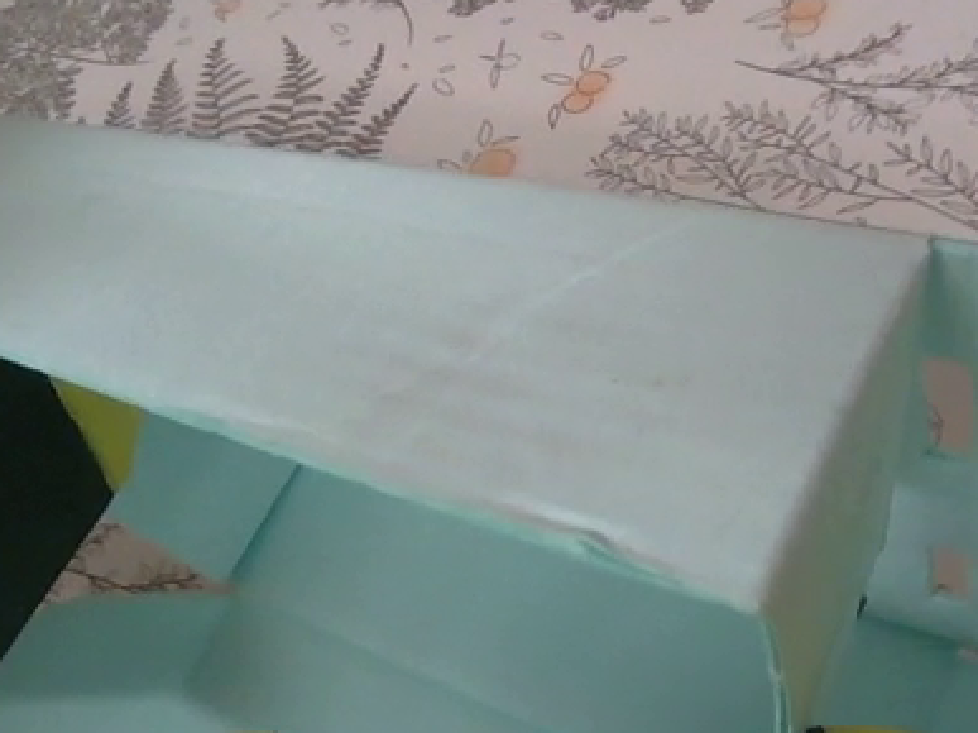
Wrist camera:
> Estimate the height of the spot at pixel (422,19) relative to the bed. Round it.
about 0 centimeters
